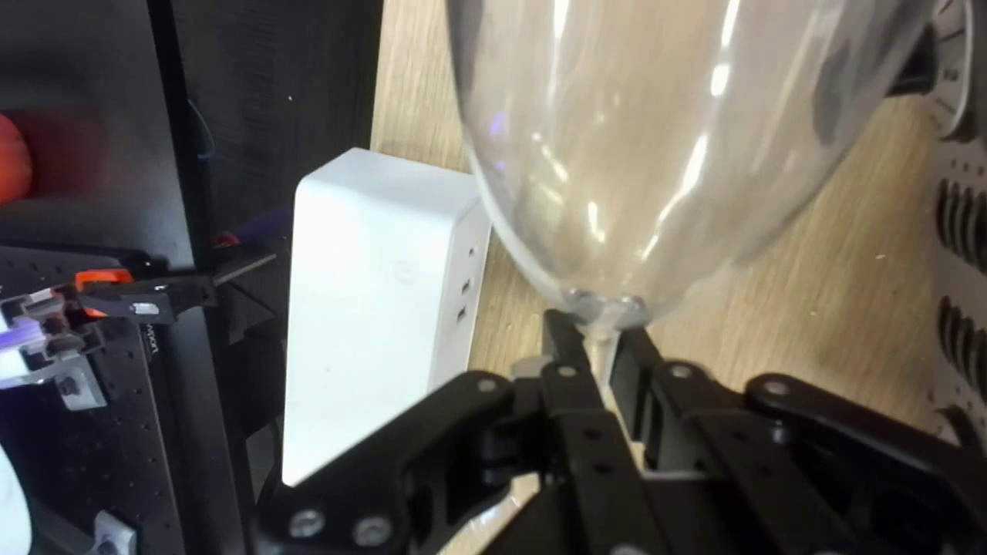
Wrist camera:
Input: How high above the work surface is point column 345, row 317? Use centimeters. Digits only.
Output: 4.9
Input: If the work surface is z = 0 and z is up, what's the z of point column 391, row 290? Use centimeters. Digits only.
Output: 5.1
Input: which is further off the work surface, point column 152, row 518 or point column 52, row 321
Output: point column 52, row 321
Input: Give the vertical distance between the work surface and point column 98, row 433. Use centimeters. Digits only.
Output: 0.0
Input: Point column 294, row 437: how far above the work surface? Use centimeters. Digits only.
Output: 4.5
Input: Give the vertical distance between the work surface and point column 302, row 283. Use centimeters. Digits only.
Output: 4.9
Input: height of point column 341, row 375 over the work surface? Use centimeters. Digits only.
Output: 4.8
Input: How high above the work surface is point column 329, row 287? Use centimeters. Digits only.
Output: 4.9
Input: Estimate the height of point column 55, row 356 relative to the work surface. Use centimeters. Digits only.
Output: 3.2
